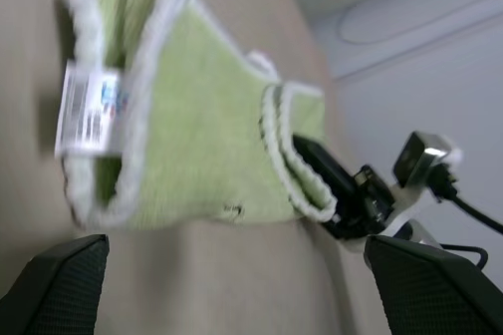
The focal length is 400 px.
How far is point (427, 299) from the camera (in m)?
0.077
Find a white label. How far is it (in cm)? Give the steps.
Position in the image: (89, 110)
Opposite edges: (87, 155), (92, 72)
Size in the image = √((92 - 87)² + (155 - 72)²) = 83 px
Actual size ≈ 2.7 cm
Depth = focal length × actual size / size in the image = 400 × 2.7 / 83 = 13.0 cm
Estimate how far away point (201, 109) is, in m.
0.185
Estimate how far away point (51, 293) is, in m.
0.067
